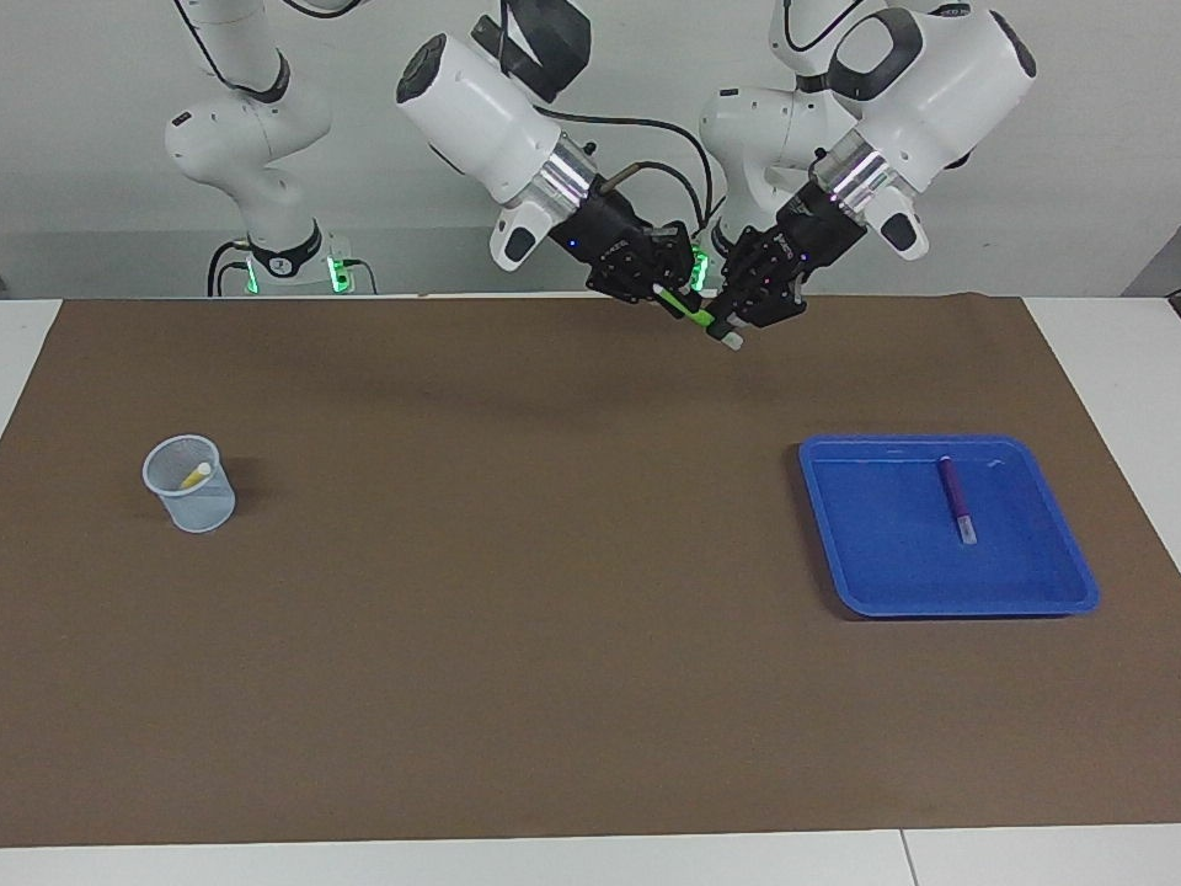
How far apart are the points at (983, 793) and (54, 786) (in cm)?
99.6
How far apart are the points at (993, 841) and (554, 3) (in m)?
0.936
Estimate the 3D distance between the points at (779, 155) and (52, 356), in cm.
114.7
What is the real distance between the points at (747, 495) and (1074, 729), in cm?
44.4
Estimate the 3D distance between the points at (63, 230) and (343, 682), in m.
1.564
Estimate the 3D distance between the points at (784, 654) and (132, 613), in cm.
78.8
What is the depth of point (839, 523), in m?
0.991
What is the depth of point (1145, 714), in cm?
87.0
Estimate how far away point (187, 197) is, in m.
1.790
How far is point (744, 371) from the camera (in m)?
1.160
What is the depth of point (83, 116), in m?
1.618
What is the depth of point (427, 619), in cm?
92.0
